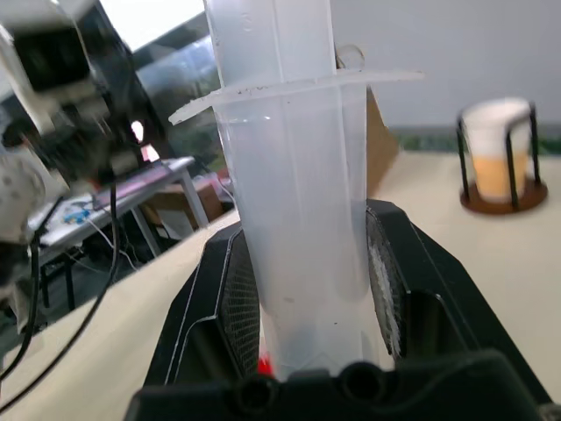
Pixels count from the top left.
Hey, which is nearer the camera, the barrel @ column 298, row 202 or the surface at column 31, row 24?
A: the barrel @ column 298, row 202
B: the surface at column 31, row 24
A
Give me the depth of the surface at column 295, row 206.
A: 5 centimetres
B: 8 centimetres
B
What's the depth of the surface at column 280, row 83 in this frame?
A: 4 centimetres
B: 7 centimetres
B
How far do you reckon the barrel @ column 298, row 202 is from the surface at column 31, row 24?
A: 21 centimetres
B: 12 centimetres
A
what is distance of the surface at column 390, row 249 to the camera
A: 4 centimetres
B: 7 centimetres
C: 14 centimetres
B
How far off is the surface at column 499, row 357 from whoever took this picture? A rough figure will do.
6 centimetres
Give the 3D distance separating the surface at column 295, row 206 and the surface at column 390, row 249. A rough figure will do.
2 centimetres
